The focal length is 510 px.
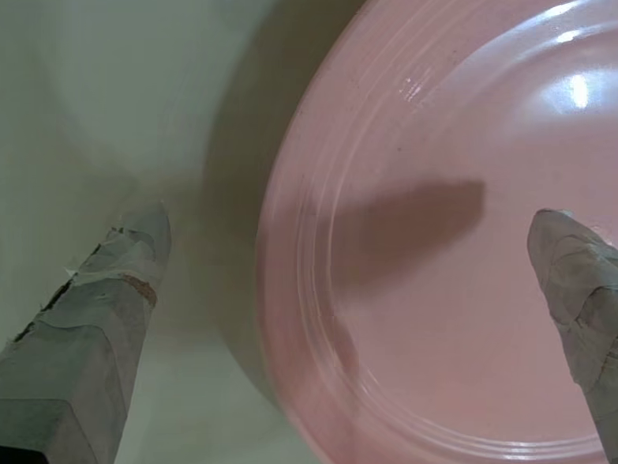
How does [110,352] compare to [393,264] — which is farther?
[393,264]

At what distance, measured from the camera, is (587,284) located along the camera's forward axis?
3.98 inches

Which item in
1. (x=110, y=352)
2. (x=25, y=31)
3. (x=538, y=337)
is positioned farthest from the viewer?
(x=538, y=337)

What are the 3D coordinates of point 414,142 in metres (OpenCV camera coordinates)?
(0.029, -0.024, 0.140)

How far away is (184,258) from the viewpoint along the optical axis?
15.4 centimetres

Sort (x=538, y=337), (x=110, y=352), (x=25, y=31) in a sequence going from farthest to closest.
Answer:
1. (x=538, y=337)
2. (x=25, y=31)
3. (x=110, y=352)

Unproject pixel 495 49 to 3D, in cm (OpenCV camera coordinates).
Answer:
(4.8, -4.7, 13.4)

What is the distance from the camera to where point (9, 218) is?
0.142 meters

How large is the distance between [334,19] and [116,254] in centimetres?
8.3

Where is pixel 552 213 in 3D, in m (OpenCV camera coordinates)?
(0.060, -0.005, 0.127)

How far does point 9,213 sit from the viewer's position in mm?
142

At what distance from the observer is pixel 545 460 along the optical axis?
0.174 m

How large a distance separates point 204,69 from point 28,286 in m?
0.082

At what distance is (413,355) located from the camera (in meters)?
0.161

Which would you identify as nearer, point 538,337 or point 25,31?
point 25,31

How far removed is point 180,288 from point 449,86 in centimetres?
9.6

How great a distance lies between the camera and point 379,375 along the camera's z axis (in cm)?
16.1

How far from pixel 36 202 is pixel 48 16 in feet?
0.160

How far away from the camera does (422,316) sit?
157 mm

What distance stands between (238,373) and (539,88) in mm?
125

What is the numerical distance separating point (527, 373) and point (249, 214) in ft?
0.343

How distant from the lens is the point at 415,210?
0.481 ft
